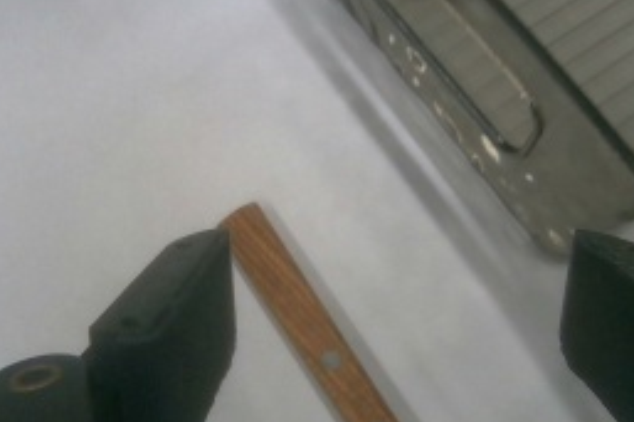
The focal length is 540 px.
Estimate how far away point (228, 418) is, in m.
0.177
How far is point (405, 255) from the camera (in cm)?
18.9
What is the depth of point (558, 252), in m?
0.180
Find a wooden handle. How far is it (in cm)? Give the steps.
Location: (275, 277)
Opposite edges: (298, 352), (335, 328)
Apparent span = sqrt((335 - 298)**2 + (352 - 328)**2) = 44 px
True span ~ 1.4 cm
Distance from the camera = focal length * true span / apparent span = 540 * 1.4 / 44 = 17.2 cm
